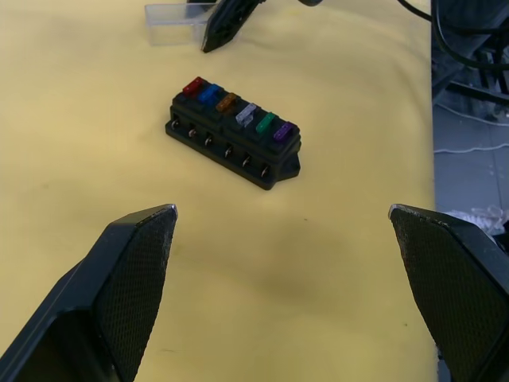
* **longest side of the black fuse box at column 234, row 131:** 10 cm
* **width (the black fuse box at column 234, row 131):** 5 cm
* **the black fuse box at column 234, row 131 z distance from camera:** 21 cm
* **measured depth of the small fuses at column 227, row 101:** 22 cm
